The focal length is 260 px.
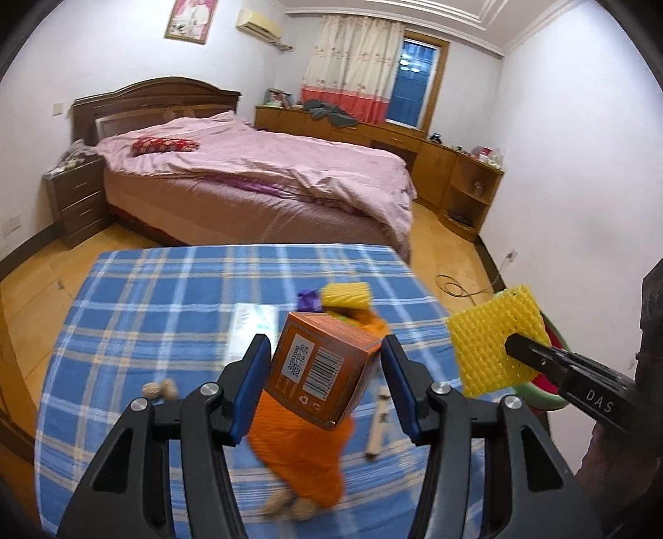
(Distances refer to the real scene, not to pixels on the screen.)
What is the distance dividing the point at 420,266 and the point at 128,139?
2.27 metres

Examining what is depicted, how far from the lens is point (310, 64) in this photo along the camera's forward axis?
268.7 cm

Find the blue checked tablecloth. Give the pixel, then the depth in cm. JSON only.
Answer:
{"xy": [145, 314], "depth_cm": 25.3}

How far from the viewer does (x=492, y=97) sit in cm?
223.1

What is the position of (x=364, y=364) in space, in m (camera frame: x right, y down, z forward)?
(0.015, 0.038, 0.103)

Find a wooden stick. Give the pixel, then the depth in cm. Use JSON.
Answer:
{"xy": [379, 422], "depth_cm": 20.4}

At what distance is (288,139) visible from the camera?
6.544ft

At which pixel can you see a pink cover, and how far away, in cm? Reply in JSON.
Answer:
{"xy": [257, 174], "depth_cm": 94.5}

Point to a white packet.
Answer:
[252,327]

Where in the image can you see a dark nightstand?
[76,199]

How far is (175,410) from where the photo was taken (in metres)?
0.07

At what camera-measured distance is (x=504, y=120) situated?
6.289ft

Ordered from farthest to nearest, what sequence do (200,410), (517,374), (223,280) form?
(223,280), (517,374), (200,410)

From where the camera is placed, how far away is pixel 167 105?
1.58 meters

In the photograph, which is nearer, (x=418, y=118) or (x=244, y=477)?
(x=244, y=477)

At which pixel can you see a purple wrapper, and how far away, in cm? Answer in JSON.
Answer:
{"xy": [308, 300], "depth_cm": 30.1}

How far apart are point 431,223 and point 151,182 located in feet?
8.01

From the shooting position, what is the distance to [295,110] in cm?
288.1

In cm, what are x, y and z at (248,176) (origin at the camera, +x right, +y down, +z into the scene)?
(-32.7, -39.9, 95.4)

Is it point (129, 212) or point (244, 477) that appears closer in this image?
point (244, 477)

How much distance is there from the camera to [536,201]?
4.064ft

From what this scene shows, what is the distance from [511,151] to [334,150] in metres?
1.69

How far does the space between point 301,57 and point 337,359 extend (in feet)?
13.63
